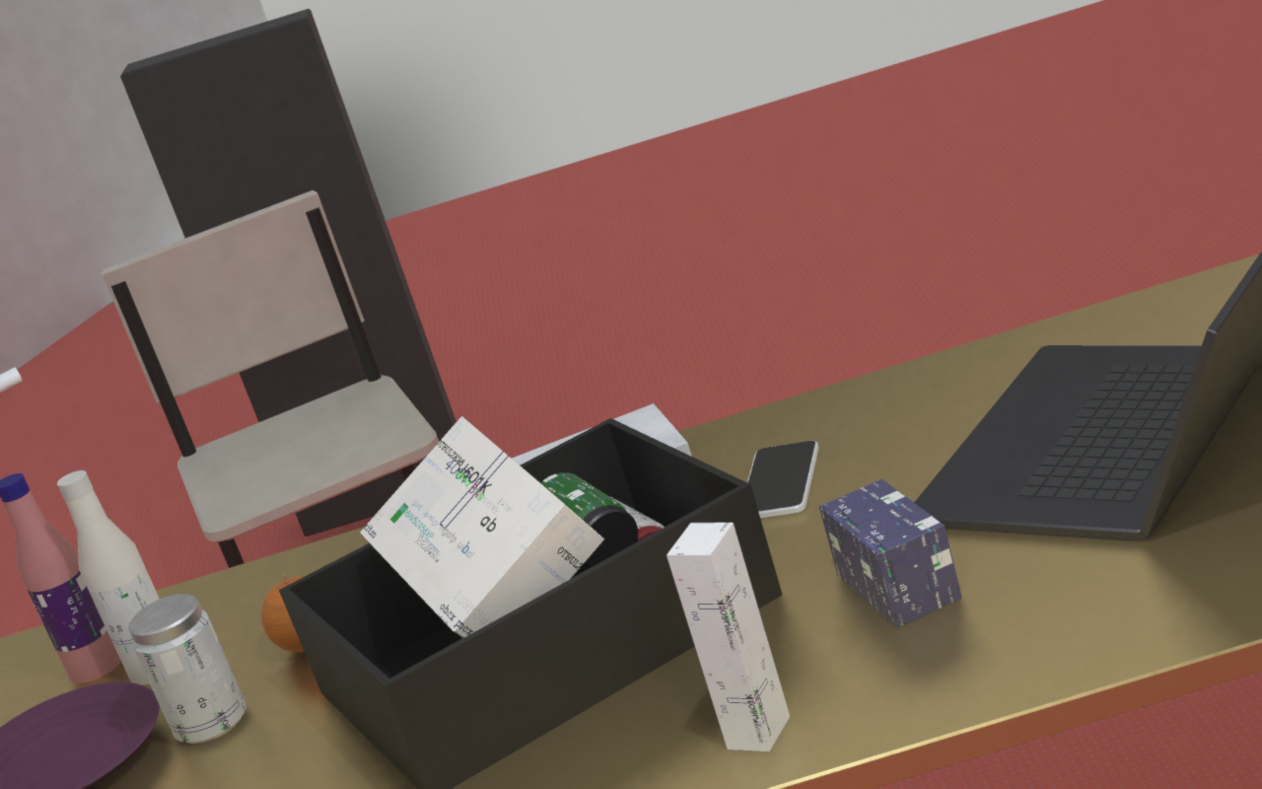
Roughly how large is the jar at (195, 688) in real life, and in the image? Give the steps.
Physical span ≈ 14.3 cm
Edge pixels: (156, 600), (217, 737)
Apparent span = √((217 − 156)² + (737 − 600)²) = 150 px
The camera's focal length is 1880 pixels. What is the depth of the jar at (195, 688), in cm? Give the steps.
Depth = focal length × physical span / apparent span = 1880 × 14.3 / 150 = 179.2 cm
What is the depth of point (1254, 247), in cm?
419.8
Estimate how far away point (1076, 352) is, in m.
2.01
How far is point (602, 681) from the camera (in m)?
1.67
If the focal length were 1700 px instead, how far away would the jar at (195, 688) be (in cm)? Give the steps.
Depth = focal length × physical span / apparent span = 1700 × 14.3 / 150 = 162.1 cm
